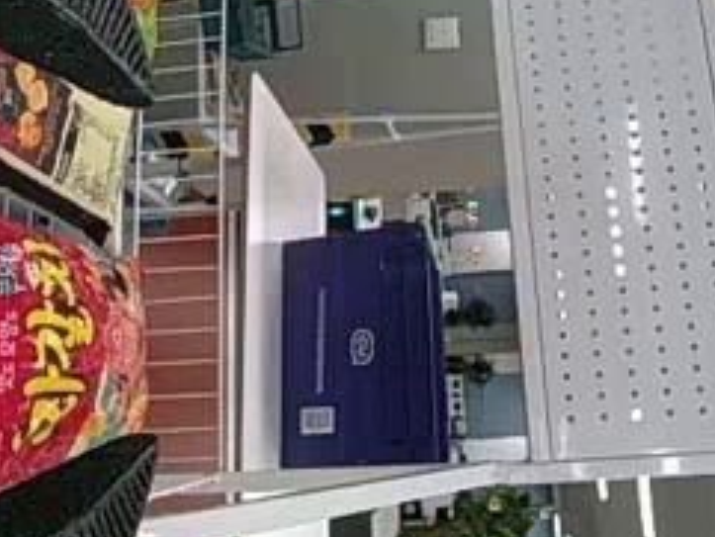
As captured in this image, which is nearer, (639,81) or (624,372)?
(624,372)

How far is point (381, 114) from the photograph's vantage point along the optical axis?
2403 mm

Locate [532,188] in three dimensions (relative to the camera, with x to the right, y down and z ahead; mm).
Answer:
(143, -65, 516)

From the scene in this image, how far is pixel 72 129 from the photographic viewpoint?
45.5 centimetres

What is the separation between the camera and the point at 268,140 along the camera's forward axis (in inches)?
57.15

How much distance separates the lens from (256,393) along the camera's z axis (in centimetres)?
126.3

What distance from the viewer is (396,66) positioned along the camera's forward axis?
7.917ft

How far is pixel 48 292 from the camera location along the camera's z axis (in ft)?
1.28

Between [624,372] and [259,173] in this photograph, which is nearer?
[624,372]

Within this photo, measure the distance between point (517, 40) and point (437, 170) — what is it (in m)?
2.25

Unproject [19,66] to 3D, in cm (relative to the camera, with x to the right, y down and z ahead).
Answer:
(-20.3, -12.2, 40.5)

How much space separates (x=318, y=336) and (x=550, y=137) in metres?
0.93

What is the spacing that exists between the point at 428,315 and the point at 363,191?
175.7cm

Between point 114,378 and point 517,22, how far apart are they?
43.6 cm

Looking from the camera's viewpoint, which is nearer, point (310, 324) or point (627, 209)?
point (627, 209)

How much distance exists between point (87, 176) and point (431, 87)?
2.05 m

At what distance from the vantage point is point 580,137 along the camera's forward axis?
52.3cm

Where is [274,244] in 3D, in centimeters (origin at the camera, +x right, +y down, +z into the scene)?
(-17.8, -5.2, 143.5)

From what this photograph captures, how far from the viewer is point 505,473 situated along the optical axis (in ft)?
1.54

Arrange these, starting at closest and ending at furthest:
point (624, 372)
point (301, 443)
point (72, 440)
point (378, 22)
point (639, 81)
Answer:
1. point (72, 440)
2. point (624, 372)
3. point (639, 81)
4. point (301, 443)
5. point (378, 22)

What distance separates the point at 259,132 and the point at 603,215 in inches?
39.95

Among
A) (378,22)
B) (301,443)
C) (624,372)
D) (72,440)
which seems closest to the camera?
(72,440)

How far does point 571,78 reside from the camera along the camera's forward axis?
538mm
